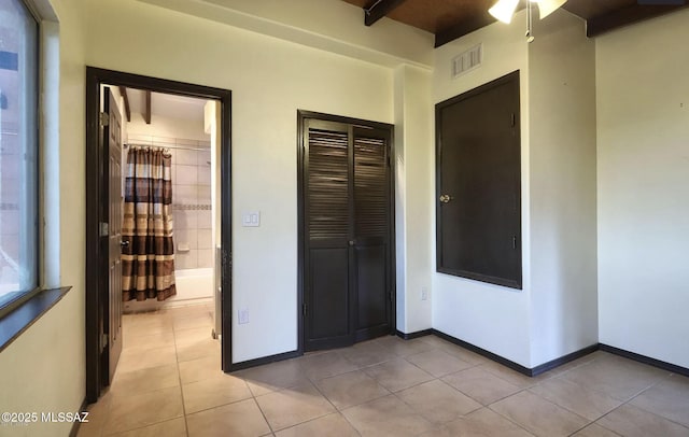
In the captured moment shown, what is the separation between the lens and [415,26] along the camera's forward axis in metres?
2.97

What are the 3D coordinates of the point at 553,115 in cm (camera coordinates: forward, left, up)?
(246, -156, 77)

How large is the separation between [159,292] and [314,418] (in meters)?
2.99

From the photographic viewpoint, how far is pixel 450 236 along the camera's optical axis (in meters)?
2.95

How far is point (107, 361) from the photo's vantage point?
2.17m

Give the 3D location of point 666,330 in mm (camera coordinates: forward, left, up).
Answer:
(2404, -2352, -821)

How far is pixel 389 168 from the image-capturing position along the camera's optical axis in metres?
3.10

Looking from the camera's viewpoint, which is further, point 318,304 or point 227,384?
point 318,304

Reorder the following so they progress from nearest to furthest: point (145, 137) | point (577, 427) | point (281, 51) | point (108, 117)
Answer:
point (577, 427) < point (108, 117) < point (281, 51) < point (145, 137)

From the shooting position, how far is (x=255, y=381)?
7.44 ft

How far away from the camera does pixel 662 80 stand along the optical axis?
94.8 inches

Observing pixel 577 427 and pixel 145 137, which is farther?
pixel 145 137

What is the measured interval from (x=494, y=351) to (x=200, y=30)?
322 centimetres

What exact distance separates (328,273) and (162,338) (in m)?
1.70

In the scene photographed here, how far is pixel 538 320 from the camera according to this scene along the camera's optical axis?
2.37 meters

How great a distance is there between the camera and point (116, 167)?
2.48 m

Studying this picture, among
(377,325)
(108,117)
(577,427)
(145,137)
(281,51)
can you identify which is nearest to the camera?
(577,427)

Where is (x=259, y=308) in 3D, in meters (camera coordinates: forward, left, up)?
(2.50, 0.64, -0.68)

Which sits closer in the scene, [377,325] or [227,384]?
[227,384]

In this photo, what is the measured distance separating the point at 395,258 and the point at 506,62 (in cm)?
182

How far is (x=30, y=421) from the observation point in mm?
1139

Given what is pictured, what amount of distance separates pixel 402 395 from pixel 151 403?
60.5 inches

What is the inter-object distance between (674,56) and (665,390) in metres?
2.30
